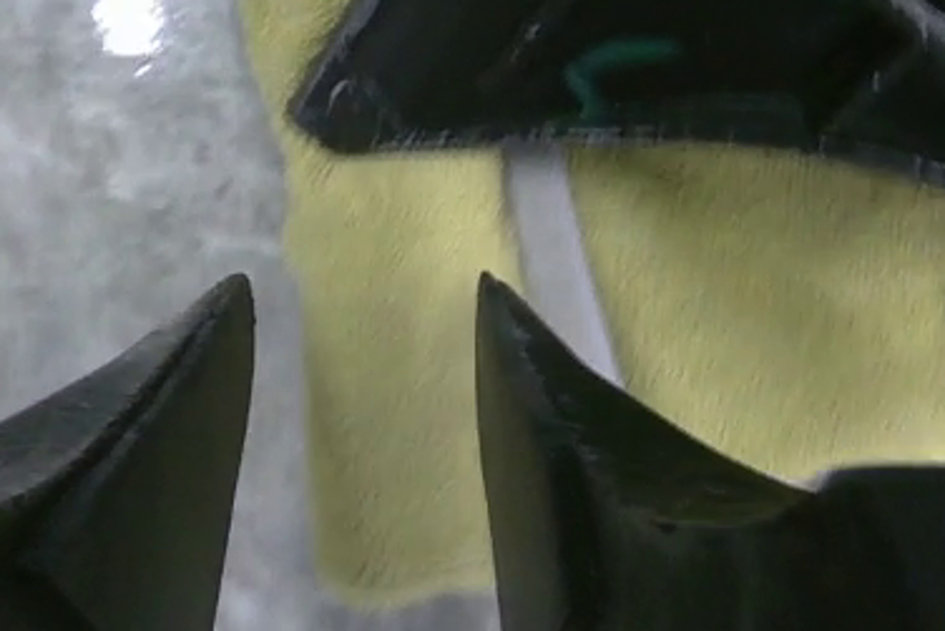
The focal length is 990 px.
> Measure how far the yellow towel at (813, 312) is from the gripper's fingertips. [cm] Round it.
Something like 10 centimeters.
